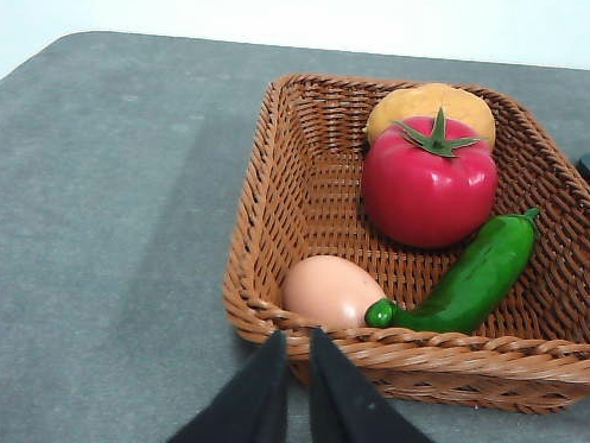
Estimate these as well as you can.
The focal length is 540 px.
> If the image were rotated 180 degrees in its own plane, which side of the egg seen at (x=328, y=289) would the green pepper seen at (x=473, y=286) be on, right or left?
left
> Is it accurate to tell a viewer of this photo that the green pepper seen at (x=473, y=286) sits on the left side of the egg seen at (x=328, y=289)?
no
